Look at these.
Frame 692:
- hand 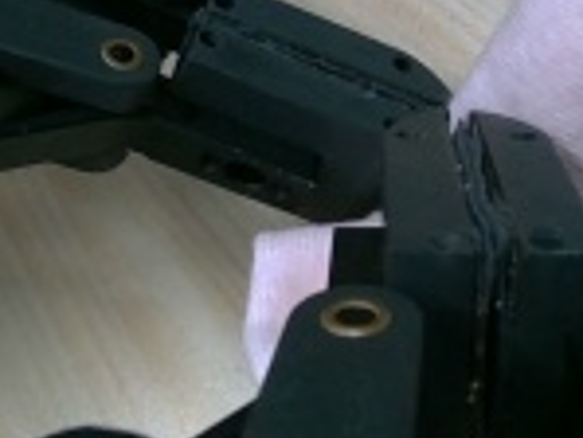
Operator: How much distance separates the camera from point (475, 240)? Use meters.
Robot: Roughly 0.071 metres.
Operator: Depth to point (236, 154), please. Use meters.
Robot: Roughly 0.116 metres.
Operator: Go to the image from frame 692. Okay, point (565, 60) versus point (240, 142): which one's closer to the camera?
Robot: Point (565, 60).
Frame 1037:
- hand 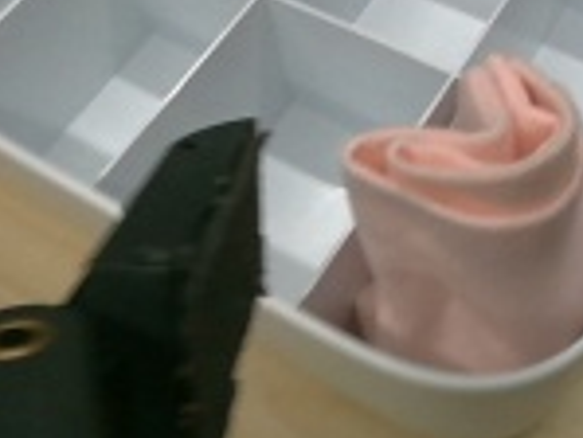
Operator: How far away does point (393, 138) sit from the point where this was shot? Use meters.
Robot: Roughly 0.164 metres.
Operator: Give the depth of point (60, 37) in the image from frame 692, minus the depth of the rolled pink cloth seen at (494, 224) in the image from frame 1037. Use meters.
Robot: -0.052 metres.
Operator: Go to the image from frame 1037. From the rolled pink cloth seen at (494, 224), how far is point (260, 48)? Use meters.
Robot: Roughly 0.119 metres.
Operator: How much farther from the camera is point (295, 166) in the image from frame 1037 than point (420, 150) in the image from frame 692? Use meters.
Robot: 0.185 metres.
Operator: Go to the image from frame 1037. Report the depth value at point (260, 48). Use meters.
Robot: Roughly 0.250 metres.
